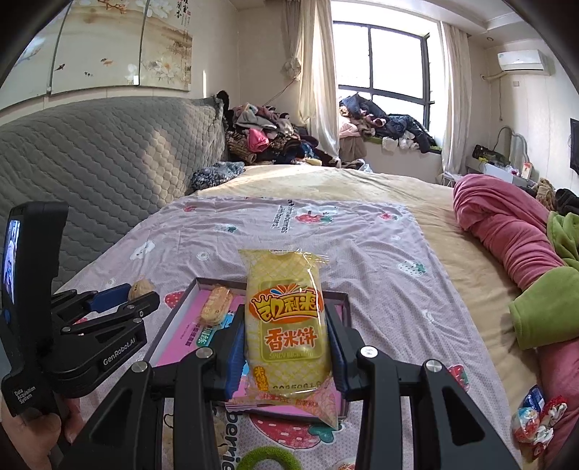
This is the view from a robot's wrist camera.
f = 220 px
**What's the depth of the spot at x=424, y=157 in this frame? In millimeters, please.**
2210

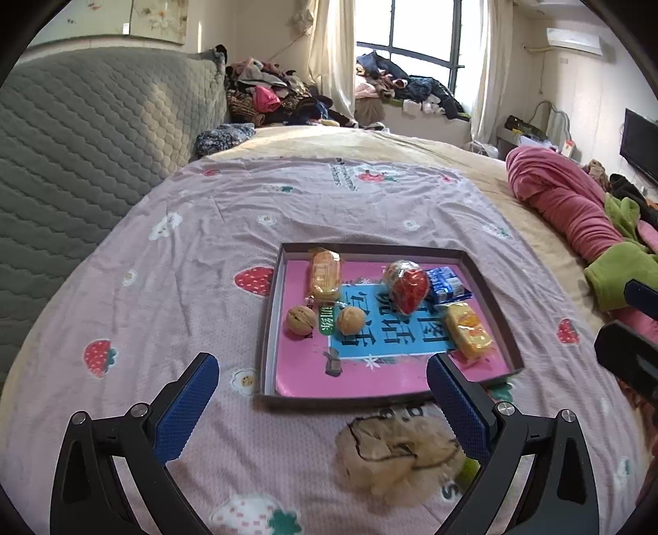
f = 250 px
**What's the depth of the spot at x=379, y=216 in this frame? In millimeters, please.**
479

